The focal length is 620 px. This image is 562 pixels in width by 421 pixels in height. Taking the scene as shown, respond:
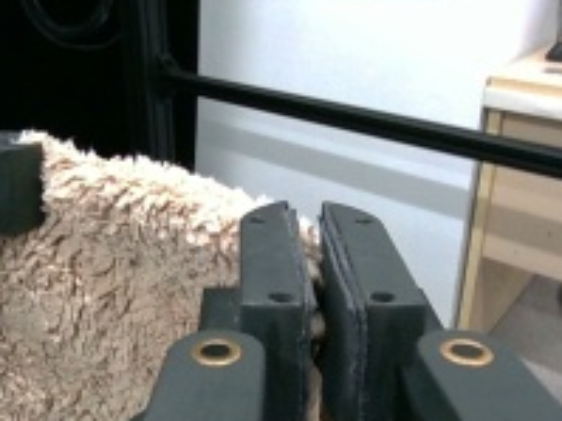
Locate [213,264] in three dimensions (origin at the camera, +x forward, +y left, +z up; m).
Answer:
(0.144, 0.016, -0.013)

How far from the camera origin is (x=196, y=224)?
14.9 centimetres

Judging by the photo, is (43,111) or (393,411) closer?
(393,411)

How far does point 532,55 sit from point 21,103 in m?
1.163

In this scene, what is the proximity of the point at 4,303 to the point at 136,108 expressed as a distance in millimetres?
1333

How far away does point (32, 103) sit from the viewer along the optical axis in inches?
55.78

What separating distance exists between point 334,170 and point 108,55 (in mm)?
641

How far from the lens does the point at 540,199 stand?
51.74 inches

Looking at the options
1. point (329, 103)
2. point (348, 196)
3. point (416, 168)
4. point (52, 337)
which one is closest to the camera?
point (52, 337)

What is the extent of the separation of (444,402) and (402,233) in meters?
1.460

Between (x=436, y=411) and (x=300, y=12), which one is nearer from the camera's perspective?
(x=436, y=411)

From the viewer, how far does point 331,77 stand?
1448 millimetres

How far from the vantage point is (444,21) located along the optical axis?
1.246 meters

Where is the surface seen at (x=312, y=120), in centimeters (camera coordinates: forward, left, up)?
(119.3, -5.8, 17.5)

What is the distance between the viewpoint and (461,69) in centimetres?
125.8

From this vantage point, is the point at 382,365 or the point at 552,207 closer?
the point at 382,365

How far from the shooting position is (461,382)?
0.067 m

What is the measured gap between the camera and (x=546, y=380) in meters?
1.526

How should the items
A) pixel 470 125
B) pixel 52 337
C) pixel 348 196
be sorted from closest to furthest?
pixel 52 337
pixel 470 125
pixel 348 196

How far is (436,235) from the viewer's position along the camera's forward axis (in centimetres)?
144.5

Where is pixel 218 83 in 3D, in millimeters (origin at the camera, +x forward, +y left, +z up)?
(1322, 136, 274)

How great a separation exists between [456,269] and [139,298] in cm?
135.7

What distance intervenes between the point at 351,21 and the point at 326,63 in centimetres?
11.6
